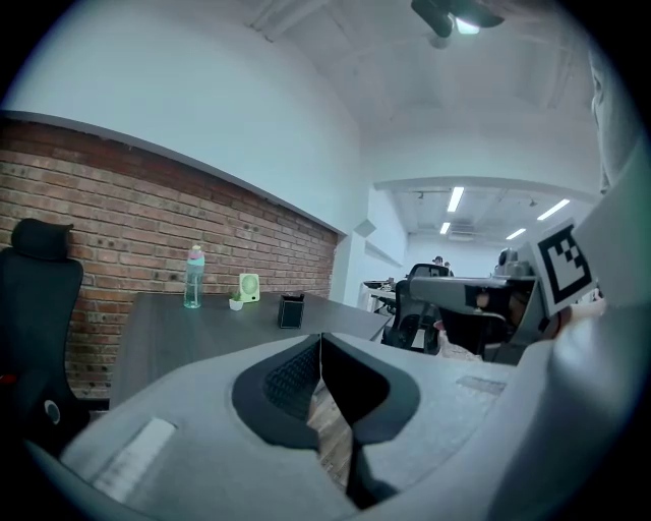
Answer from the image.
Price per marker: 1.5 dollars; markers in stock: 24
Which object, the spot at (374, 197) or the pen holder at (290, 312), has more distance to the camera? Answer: The spot at (374, 197).
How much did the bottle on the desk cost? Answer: The photo doesn't show what the bottle cost, so I can't tell.
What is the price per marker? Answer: The price per marker is 1.5 dollars.
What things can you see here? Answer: There is a bottle, a small potted plant, a pale green device, a black holder, a desk, office chairs, a brick wall and ceiling lights.
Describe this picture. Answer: A wide-angle view from a gripper shows an office with a few small items on a dark desk beside a brick wall, with chairs and another work area in the background.
